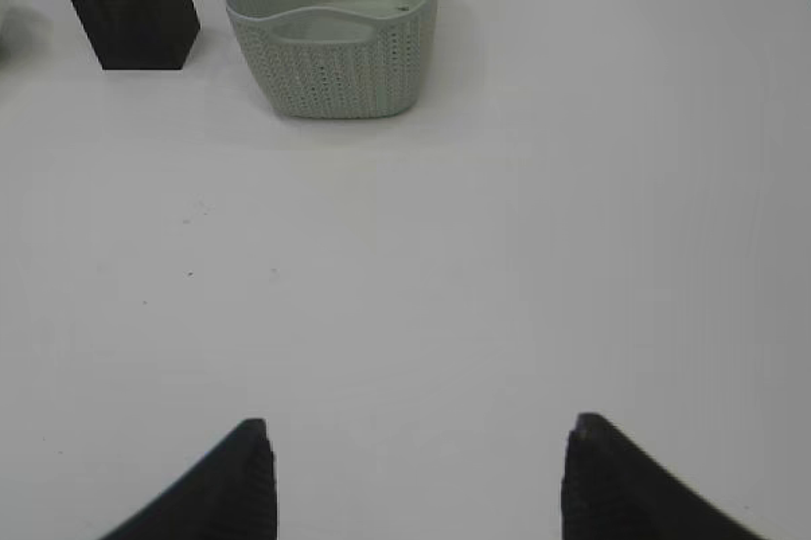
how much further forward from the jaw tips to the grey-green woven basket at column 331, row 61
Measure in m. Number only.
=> 0.406
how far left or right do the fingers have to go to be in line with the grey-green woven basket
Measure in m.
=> left 0.053
